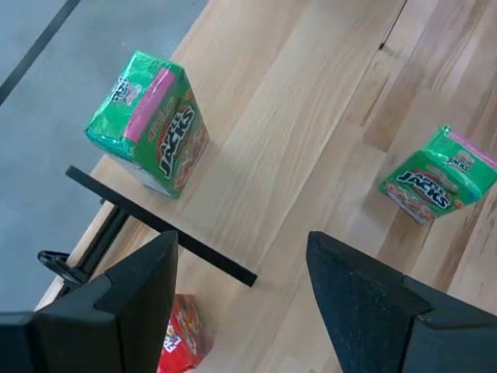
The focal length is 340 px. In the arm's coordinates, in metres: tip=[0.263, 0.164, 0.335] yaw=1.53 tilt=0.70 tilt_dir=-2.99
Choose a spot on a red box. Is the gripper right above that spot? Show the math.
Red box: at (187, 341)
Spot straight below the gripper: (268, 290)
Offset right in the picture ≈ -0.079 m
Offset up in the picture ≈ -0.051 m
Picture right, in the arm's axes = (cos(yaw), sin(yaw)) = (cos(1.53), sin(1.53)) = (0.041, 0.999)
Picture up, in the arm's axes = (-sin(yaw), cos(yaw)) = (-0.999, 0.041)
Move = offset right · picture right + offset up · picture up = -0.079 · (0.041, 0.999) + (-0.051) · (-0.999, 0.041) = (0.048, -0.081) m
New position = tip + move = (0.263, 0.164) + (0.048, -0.081) = (0.311, 0.083) m
Distance to move = √(0.048² + (-0.081)²) = 0.094 m
Lined up (within 0.02 m)? 0.094 ≥ 0.02, so no
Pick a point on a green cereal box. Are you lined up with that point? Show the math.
Green cereal box: at (445, 177)
Spot straight below the gripper: (268, 290)
Offset right in the picture ≈ 0.186 m
Offset up in the picture ≈ 0.103 m
Picture right, in the arm's axes = (cos(yaw), sin(yaw)) = (cos(1.53), sin(1.53)) = (0.041, 0.999)
Picture up, in the arm's axes = (-sin(yaw), cos(yaw)) = (-0.999, 0.041)
Move = offset right · picture right + offset up · picture up = 0.186 · (0.041, 0.999) + 0.103 · (-0.999, 0.041) = (-0.095, 0.190) m
New position = tip + move = (0.263, 0.164) + (-0.095, 0.190) = (0.168, 0.354) m
Distance to move = √((-0.095)² + 0.190²) = 0.212 m
Lined up (within 0.02 m)? 0.212 ≥ 0.02, so no
